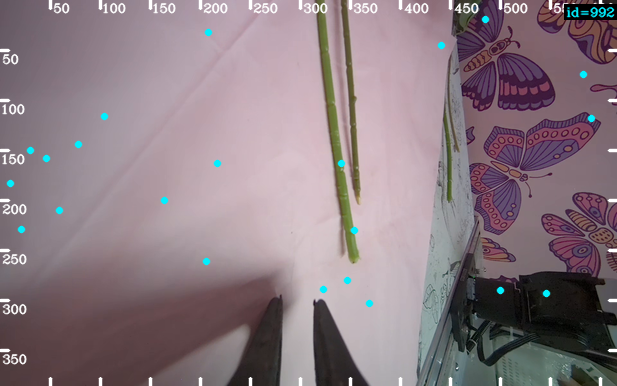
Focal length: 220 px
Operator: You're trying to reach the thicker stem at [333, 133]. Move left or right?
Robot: Right.
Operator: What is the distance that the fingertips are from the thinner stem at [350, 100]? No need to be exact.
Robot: Approx. 12 centimeters.
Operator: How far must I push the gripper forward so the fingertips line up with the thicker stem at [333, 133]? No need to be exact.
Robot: Approx. 7 centimeters.
